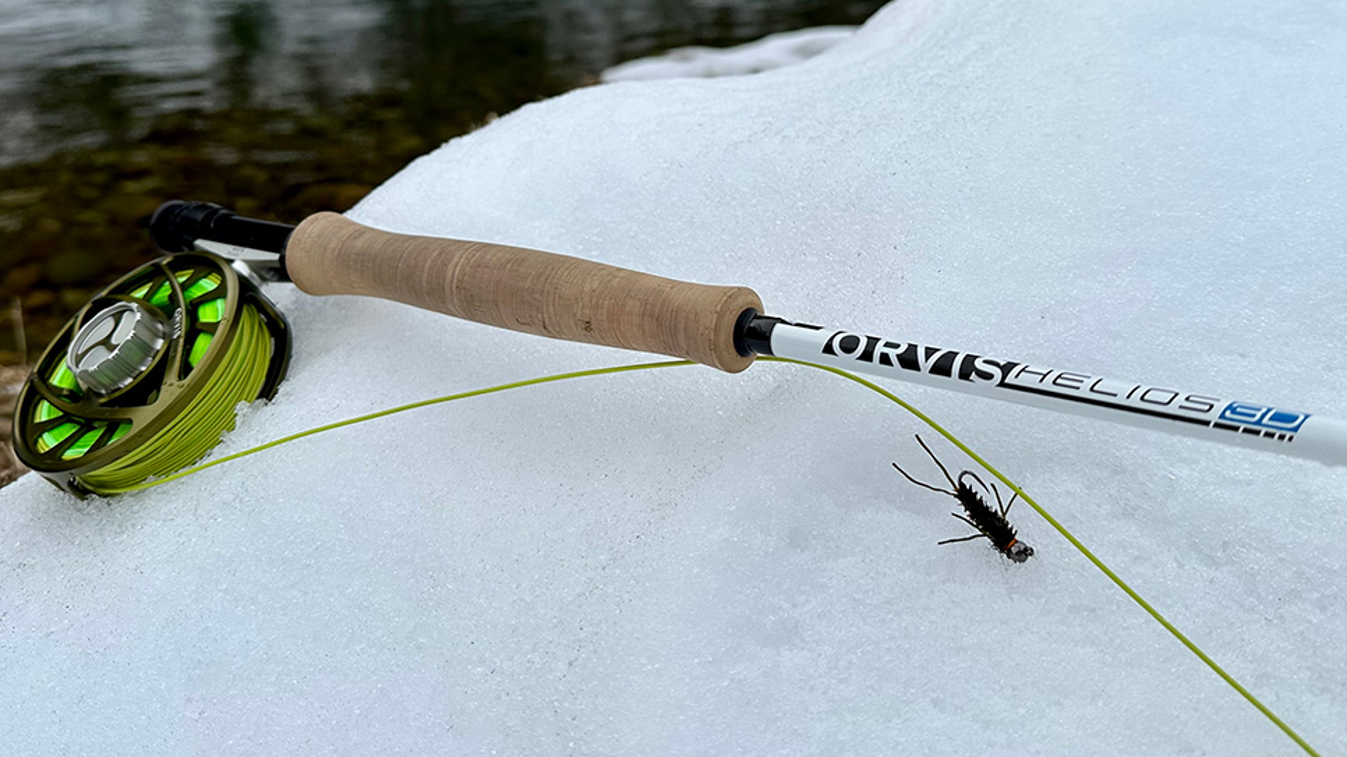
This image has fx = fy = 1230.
| depth of the black fly @ (976,509) | 0.345 meters. |
| camera-to-fishing reel distance | 0.435 meters. |
| the rod grip depth (from camera) | 0.420 meters. |
| est. distance the rod grip @ (522,290) to the fishing reel @ (149,375) | 0.139 meters. |
| the black fly @ (976,509) → the point at (822,494) length | 0.050 meters. |
| depth at the point at (822,494) | 0.375 meters. |
| the point at (799,555) z-depth | 0.362 meters. |
